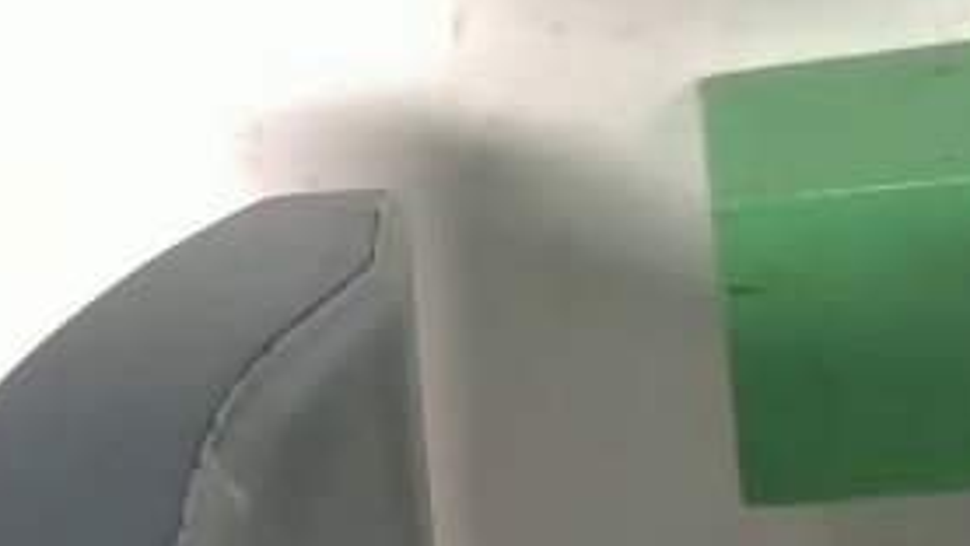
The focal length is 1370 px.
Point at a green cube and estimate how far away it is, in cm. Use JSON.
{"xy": [912, 260], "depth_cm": 14.0}
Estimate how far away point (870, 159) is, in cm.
14.3
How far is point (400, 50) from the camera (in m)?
0.18
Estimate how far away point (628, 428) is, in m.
0.20
